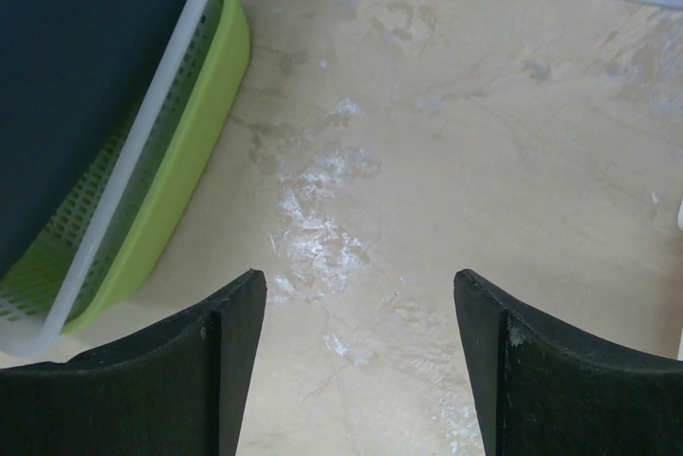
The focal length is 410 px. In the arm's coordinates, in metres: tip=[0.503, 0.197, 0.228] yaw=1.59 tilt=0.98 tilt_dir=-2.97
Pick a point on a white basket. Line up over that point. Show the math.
White basket: at (19, 317)
Going straight down, the gripper lands at: (413, 267)
Offset right in the picture ≈ -0.308 m
Offset up in the picture ≈ -0.040 m
Picture right, in the arm's axes = (cos(yaw), sin(yaw)) = (cos(1.59), sin(1.59)) = (-0.019, 1.000)
Picture up, in the arm's axes = (-sin(yaw), cos(yaw)) = (-1.000, -0.019)
Move = offset right · picture right + offset up · picture up = -0.308 · (-0.019, 1.000) + (-0.040) · (-1.000, -0.019) = (0.046, -0.307) m
Target = tip + move = (0.503, 0.197) + (0.046, -0.307) = (0.549, -0.110) m
Distance to move = √(0.046² + (-0.307)²) = 0.310 m
Lined up already (within 0.02 m)? 0.310 ≥ 0.02, so no
